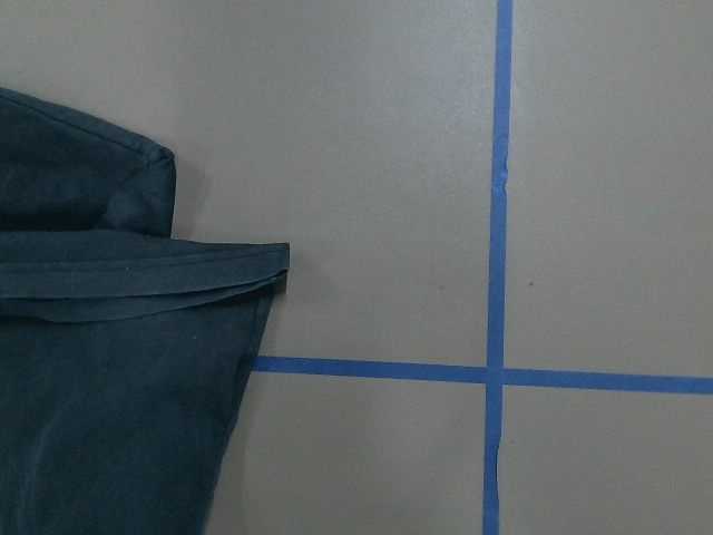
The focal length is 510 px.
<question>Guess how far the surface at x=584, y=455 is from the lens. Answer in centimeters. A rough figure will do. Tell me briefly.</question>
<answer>From the lens, the surface at x=584, y=455 is about 31 centimeters away.</answer>
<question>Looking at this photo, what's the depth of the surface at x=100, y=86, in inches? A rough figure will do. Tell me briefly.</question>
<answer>Relative to the camera, the surface at x=100, y=86 sits at a depth of 14 inches.</answer>
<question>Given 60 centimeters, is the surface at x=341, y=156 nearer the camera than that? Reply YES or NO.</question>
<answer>YES</answer>
